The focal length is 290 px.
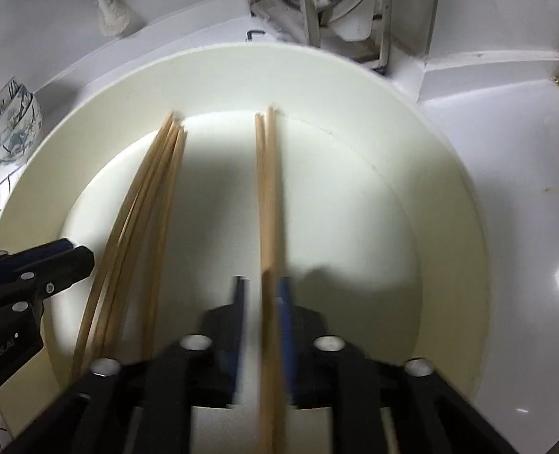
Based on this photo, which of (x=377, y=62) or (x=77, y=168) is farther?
(x=377, y=62)

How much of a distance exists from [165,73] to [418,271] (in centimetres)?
21.4

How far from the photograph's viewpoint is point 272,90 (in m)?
0.186

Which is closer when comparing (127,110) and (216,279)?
(216,279)

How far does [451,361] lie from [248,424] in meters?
0.102

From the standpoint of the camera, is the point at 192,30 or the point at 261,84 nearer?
the point at 261,84

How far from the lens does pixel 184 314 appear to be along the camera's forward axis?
6.05 inches

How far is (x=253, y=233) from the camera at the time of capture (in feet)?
0.554

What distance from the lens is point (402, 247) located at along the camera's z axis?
0.500 ft

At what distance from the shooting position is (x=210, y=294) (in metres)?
0.157

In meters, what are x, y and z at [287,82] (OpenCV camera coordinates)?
(0.006, -0.096, 0.177)

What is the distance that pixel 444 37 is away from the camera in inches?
7.07

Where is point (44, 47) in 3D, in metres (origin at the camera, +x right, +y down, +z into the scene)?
(-0.343, -0.268, 0.257)

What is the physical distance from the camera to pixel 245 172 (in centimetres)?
18.7

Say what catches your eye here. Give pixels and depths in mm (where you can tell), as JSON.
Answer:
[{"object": "large cream plate", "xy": [438, 164], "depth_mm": 118}, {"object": "sink basin", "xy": [541, 191]}, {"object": "chopstick", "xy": [266, 191], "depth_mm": 175}]

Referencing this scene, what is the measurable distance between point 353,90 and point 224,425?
0.650 feet

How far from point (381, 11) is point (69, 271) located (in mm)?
295

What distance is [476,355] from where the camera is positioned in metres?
0.080
